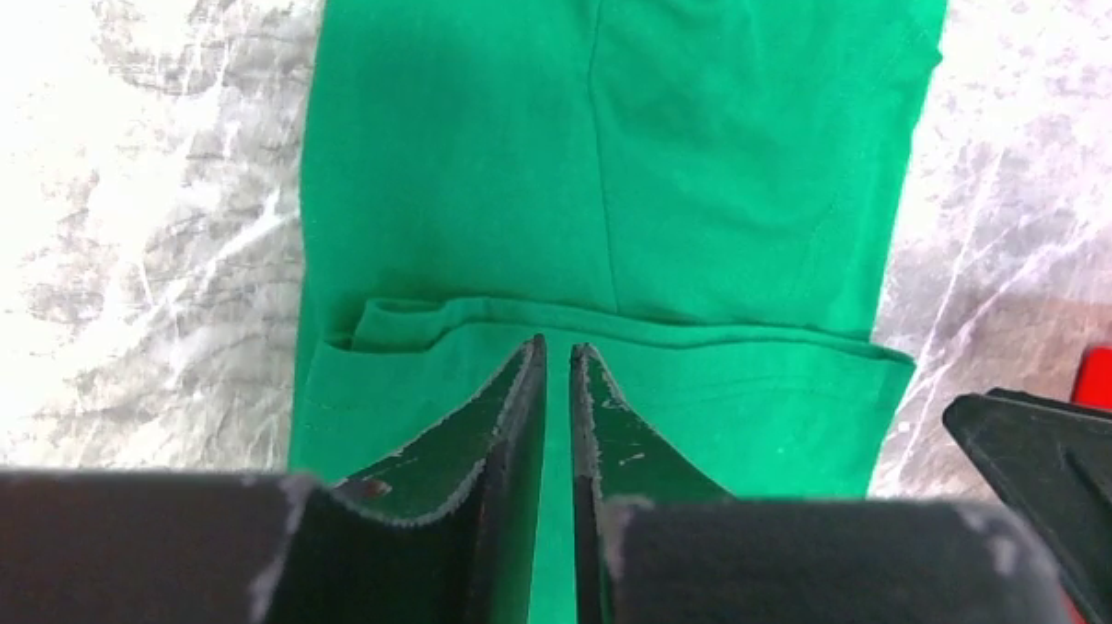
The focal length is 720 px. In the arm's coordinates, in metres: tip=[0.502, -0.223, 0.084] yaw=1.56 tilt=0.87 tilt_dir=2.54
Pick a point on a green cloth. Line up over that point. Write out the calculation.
Green cloth: pixel (623, 67)
Spot straight below the gripper: (451, 303)
Offset right in the image ≈ 0.053 m
Offset up in the image ≈ 0.065 m
Image right, in the arm's axes = (cos(yaw), sin(yaw)) = (cos(1.56), sin(1.56)) = (0.011, 1.000)
Image up, in the arm's axes = (-sin(yaw), cos(yaw)) = (-1.000, 0.011)
Move = offset right × image right + offset up × image up = 0.053 × (0.011, 1.000) + 0.065 × (-1.000, 0.011) = (-0.064, 0.054) m
Goal = tip + move = (0.502, -0.223) + (-0.064, 0.054) = (0.438, -0.169) m
Distance to move = √((-0.064)² + 0.054²) = 0.084 m
Lined up before the move (within 0.02 m)? 0.084 ≥ 0.02, so no
